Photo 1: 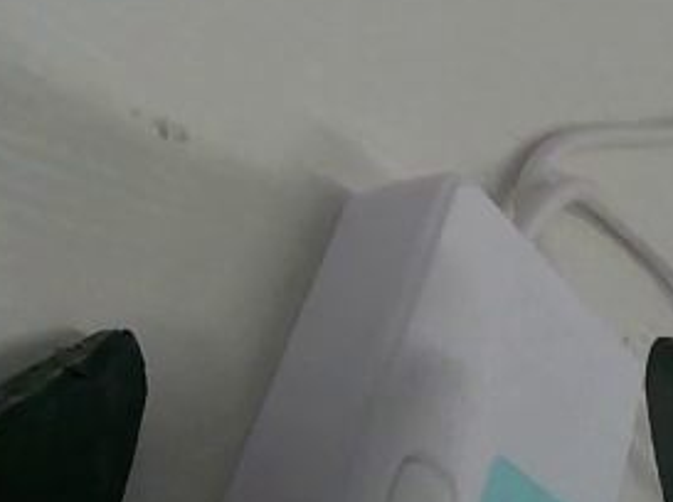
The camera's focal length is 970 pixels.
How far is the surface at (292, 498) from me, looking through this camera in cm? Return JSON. {"estimate_cm": 15.3}
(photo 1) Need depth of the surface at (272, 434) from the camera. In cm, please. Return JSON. {"estimate_cm": 16.7}
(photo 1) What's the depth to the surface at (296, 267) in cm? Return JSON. {"estimate_cm": 18.8}
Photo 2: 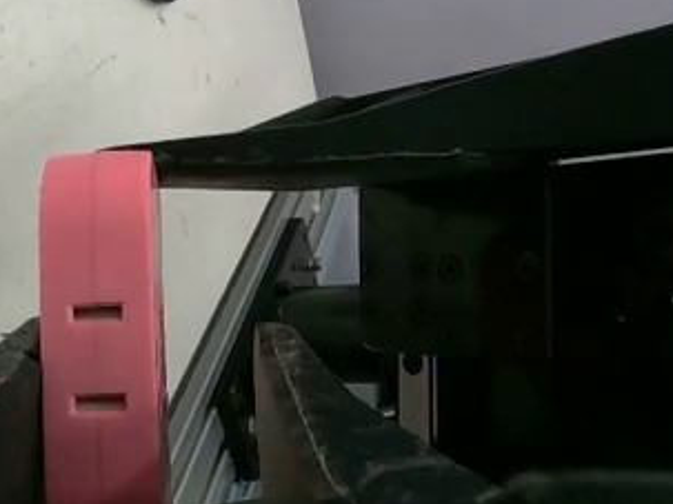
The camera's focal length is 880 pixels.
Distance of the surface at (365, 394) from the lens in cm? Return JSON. {"estimate_cm": 53.6}
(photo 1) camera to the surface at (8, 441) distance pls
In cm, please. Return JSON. {"estimate_cm": 11.0}
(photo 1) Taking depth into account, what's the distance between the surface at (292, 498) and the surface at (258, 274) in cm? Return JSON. {"estimate_cm": 4.5}
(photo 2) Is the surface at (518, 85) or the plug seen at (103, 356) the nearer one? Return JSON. {"estimate": "plug seen at (103, 356)"}
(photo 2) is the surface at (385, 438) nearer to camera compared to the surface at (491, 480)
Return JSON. {"estimate": true}
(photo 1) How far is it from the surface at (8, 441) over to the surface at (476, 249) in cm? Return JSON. {"estimate_cm": 9.6}
